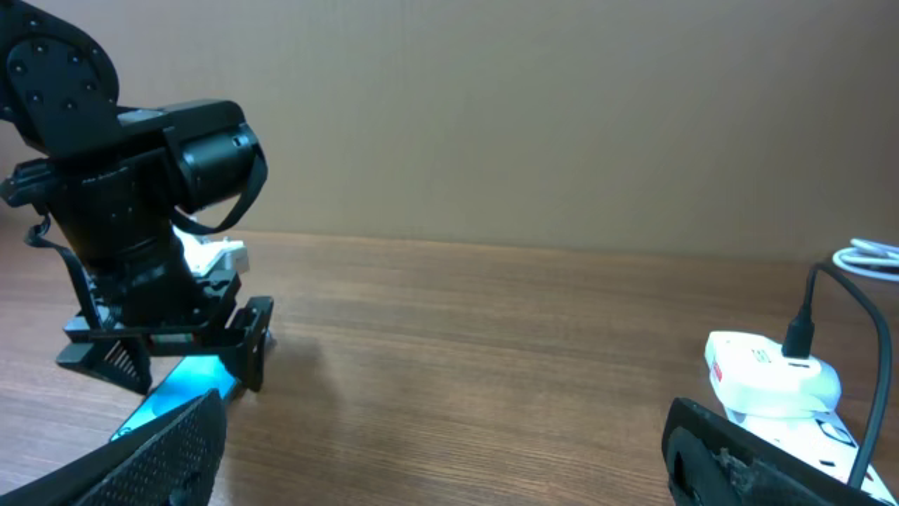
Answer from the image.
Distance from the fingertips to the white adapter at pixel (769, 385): 29.2 cm.
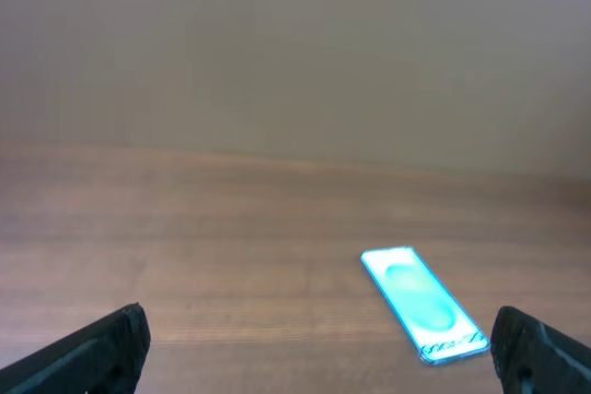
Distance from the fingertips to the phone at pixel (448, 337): 26.5 cm.
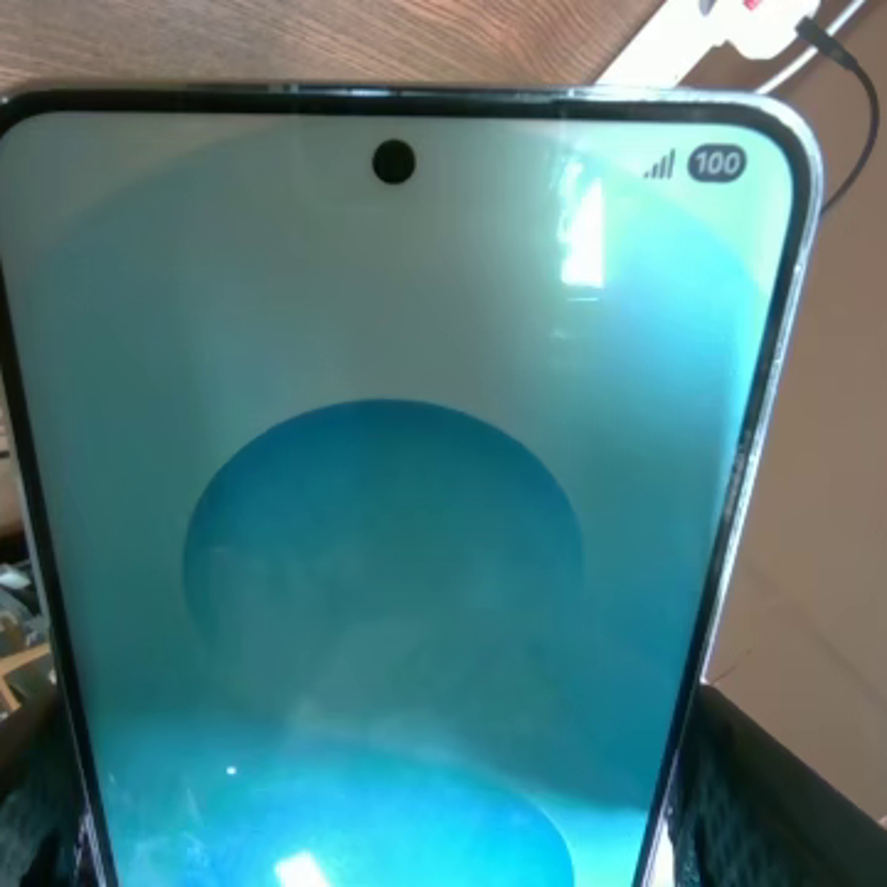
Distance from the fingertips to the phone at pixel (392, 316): 5.2 cm.
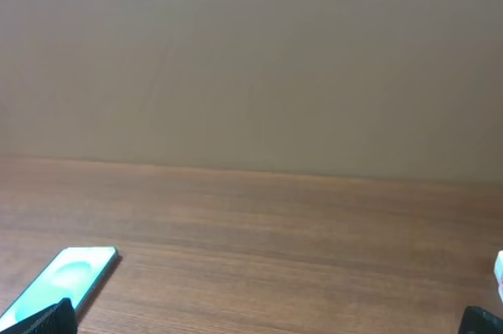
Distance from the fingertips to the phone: 38.2 cm.
